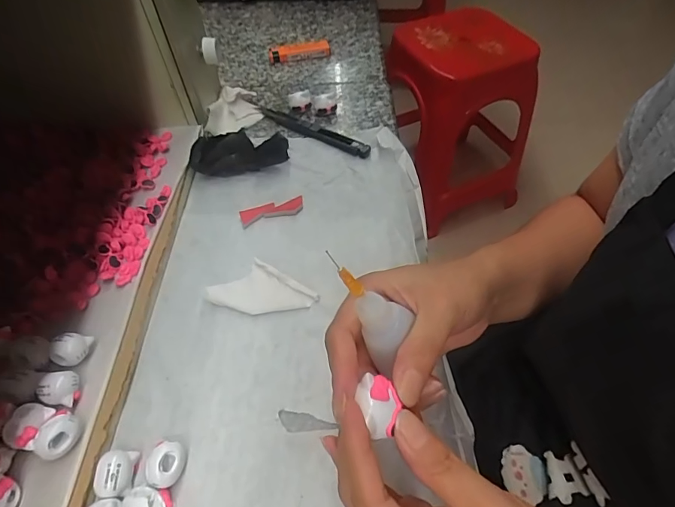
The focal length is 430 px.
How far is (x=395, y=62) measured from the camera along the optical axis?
1.078 metres

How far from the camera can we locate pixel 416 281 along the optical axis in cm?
22.8

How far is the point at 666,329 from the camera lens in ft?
0.640

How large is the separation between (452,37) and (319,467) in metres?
1.165

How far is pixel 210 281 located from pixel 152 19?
0.224m

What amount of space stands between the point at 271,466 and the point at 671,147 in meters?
0.285

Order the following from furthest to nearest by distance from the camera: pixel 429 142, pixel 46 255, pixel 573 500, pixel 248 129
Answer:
pixel 429 142 → pixel 248 129 → pixel 46 255 → pixel 573 500

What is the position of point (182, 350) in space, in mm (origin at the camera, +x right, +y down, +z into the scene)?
(-114, 71, 313)

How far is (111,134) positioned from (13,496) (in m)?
0.328

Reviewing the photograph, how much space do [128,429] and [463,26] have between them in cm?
123.2

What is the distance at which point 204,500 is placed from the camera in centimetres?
25.3

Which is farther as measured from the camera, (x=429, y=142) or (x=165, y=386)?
(x=429, y=142)

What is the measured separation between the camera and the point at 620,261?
22.5 centimetres

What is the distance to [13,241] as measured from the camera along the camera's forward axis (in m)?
0.330

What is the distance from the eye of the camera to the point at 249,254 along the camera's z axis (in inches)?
14.28

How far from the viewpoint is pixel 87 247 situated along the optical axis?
336 mm

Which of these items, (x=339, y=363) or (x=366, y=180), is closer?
(x=339, y=363)

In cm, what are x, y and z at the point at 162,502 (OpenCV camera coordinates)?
(-9.9, 14.1, 24.1)

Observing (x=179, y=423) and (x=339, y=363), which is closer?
(x=339, y=363)

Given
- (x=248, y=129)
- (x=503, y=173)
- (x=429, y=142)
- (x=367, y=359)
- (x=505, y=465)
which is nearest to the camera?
(x=367, y=359)

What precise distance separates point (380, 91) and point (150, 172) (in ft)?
0.922

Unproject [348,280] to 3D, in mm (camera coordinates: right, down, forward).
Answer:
(5, 12, 182)

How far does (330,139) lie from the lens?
447mm
